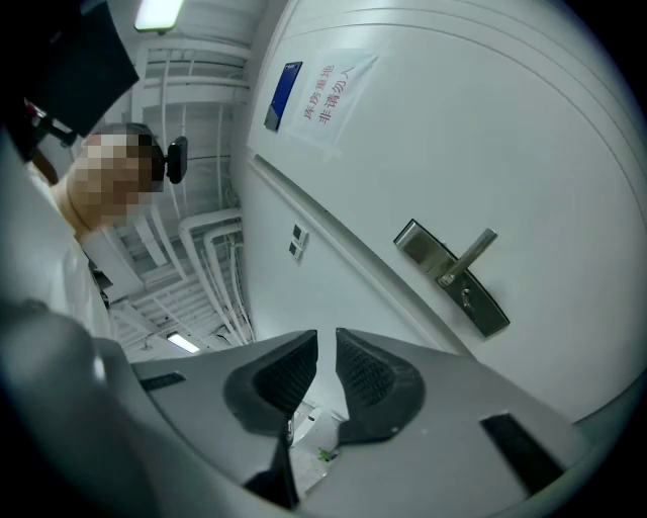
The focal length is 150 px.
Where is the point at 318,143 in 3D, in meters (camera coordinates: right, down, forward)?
(-0.020, -0.370, 0.435)

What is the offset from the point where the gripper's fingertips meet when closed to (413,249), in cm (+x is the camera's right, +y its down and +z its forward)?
(22.8, -7.0, 24.3)

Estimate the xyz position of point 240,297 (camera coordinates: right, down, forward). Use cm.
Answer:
(-137.8, 67.9, 225.0)

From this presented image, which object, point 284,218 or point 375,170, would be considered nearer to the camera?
point 375,170

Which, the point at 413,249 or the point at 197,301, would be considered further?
the point at 197,301

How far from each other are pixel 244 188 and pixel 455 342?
145.0 centimetres

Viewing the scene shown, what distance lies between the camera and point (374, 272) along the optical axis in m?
0.492

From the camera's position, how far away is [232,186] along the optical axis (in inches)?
46.80

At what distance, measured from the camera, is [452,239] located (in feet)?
0.934

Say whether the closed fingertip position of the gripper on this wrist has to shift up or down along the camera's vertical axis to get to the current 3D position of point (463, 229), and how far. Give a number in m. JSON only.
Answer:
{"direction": "up", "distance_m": 0.111}

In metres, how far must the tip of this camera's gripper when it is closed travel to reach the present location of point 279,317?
1.436

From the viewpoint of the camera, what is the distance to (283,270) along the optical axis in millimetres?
980

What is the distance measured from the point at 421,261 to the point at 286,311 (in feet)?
3.611

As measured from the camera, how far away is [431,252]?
32.2 cm

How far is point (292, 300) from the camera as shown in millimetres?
1043

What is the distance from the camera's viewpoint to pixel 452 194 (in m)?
0.257

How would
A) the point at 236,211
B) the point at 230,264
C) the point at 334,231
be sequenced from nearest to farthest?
the point at 334,231 → the point at 236,211 → the point at 230,264

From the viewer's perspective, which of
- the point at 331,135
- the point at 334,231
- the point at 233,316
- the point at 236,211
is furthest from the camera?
the point at 233,316

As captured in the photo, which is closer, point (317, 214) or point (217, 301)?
point (317, 214)

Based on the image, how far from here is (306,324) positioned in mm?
1027

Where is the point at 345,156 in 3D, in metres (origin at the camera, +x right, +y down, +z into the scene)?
(0.058, -0.288, 0.395)

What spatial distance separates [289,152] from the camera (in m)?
0.537

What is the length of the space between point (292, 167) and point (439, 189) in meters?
0.515

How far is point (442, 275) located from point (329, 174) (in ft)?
1.423

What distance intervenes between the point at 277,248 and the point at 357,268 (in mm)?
583

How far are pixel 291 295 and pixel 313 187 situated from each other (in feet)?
2.459

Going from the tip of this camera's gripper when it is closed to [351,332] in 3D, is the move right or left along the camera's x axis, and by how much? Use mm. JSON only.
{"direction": "right", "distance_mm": 24}
